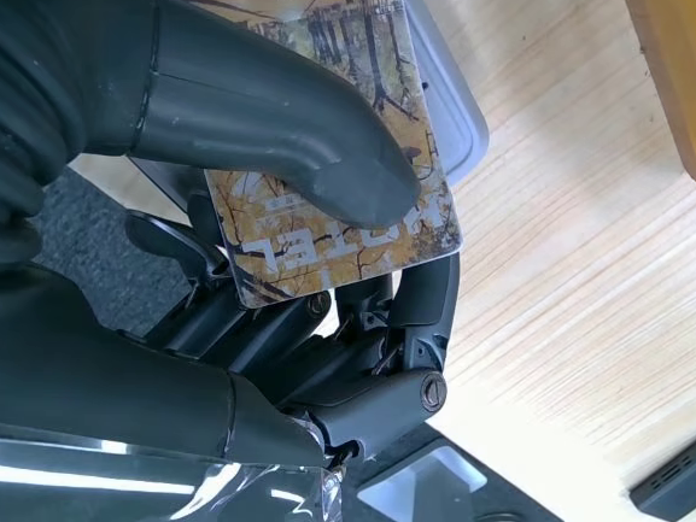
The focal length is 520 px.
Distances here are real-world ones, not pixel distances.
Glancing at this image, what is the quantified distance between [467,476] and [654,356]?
145.9 centimetres

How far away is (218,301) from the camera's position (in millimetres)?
144

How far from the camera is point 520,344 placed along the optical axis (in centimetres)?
24.3

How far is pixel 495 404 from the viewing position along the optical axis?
0.863ft

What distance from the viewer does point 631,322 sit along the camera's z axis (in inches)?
9.65

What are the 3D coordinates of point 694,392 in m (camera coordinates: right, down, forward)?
(0.204, 0.077, 0.284)

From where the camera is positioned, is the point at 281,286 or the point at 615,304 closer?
the point at 281,286

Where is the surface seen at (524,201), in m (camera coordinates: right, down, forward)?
(0.070, -0.023, 0.201)

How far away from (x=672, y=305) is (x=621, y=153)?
9.7cm

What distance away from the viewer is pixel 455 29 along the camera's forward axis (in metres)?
0.165

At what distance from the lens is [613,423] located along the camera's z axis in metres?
0.288

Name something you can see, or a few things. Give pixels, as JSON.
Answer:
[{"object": "room key", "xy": [329, 162]}]

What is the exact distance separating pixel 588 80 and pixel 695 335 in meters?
0.164

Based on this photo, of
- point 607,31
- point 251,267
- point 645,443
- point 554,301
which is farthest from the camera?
point 645,443

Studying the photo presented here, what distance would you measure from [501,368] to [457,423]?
41 millimetres

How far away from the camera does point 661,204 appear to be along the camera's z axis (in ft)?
0.687

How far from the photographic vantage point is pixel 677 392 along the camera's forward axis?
0.923 ft

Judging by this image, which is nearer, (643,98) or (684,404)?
(643,98)
